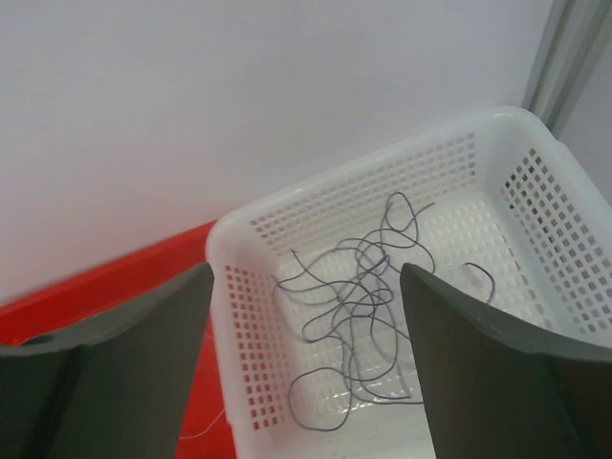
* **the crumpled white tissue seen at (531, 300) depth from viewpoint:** Crumpled white tissue not found.
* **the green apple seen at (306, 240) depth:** Not found.
